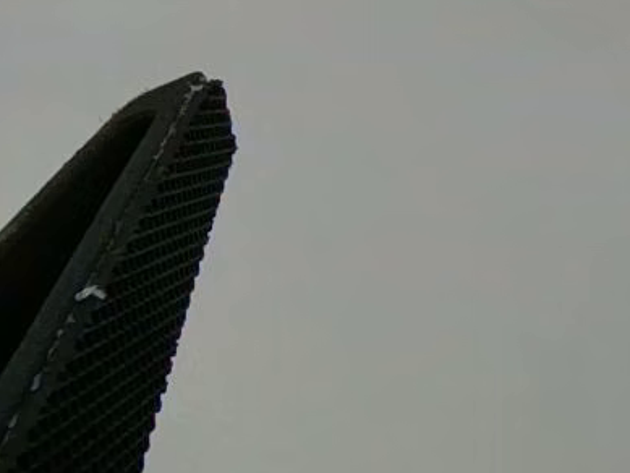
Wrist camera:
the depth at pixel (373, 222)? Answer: roughly 304 millimetres
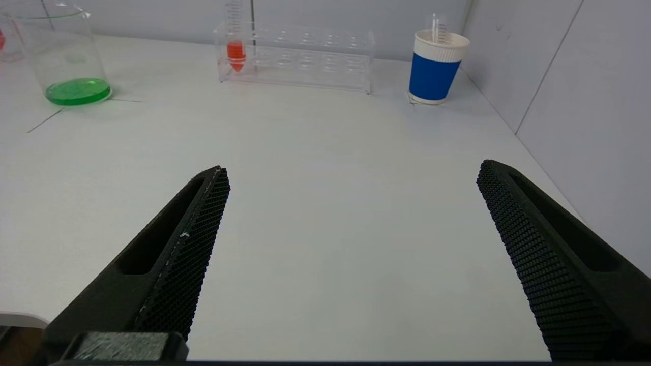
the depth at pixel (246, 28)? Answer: roughly 643 millimetres
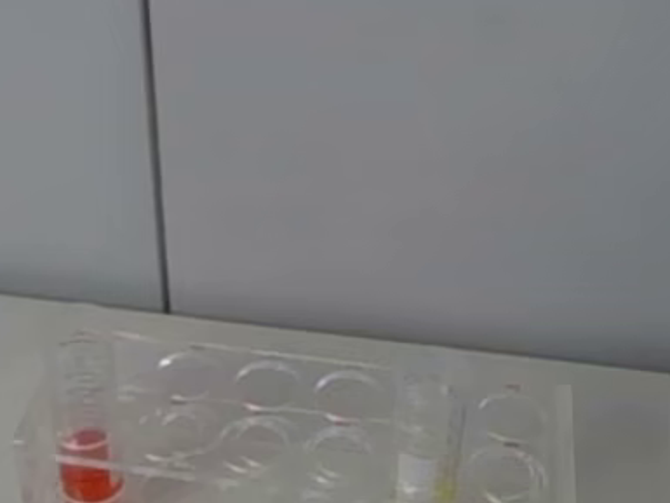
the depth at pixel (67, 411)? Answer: roughly 514 millimetres
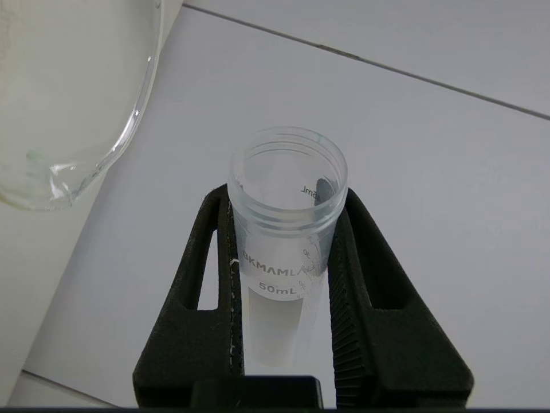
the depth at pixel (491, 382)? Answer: roughly 347 millimetres
